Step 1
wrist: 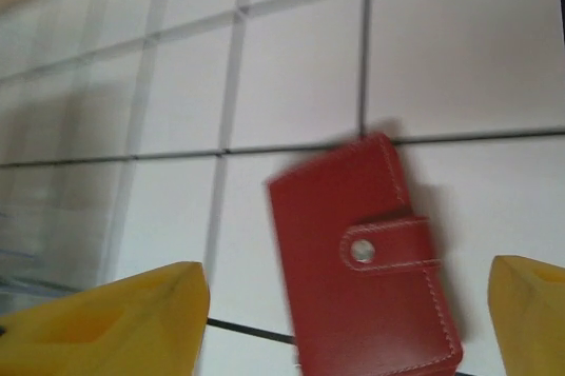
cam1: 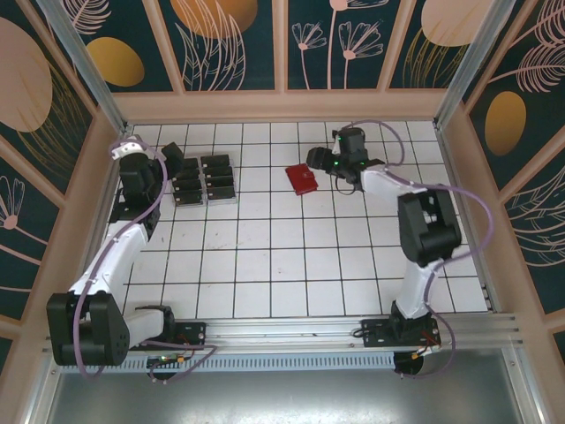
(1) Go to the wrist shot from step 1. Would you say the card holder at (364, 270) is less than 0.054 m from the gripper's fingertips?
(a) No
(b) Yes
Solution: (a)
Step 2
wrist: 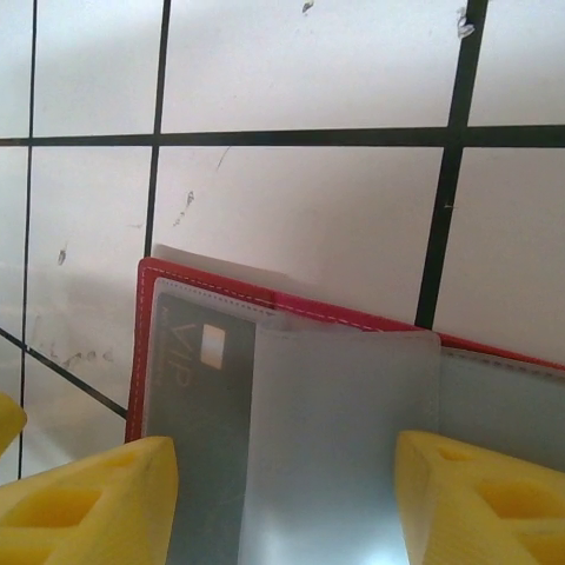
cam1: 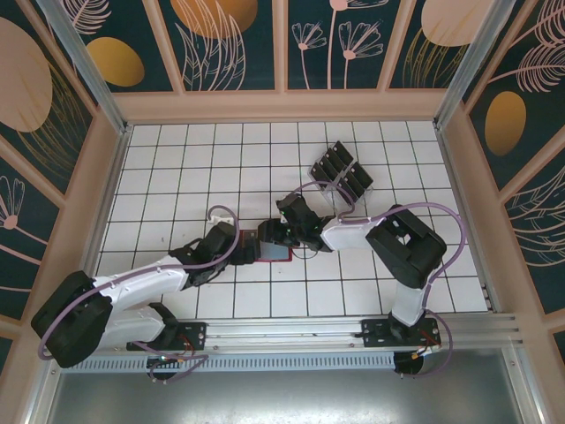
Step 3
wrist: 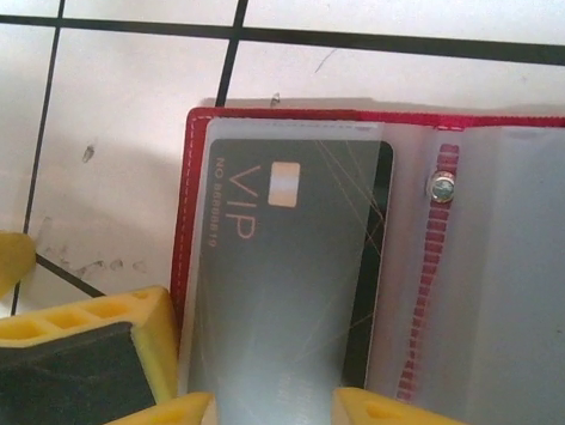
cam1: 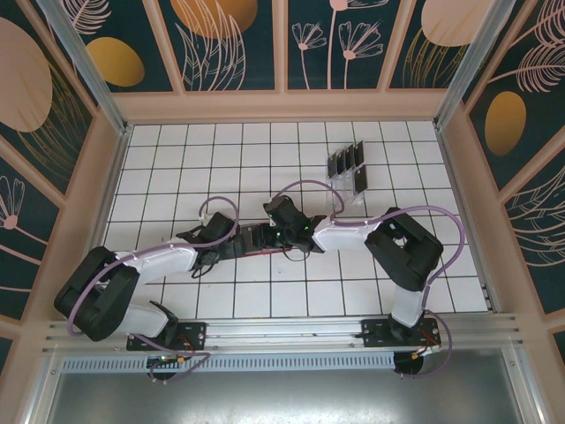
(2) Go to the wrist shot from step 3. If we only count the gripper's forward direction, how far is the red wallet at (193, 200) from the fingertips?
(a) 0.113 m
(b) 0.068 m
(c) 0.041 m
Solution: (b)
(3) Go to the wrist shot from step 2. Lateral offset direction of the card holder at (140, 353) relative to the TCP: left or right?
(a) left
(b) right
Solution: (a)
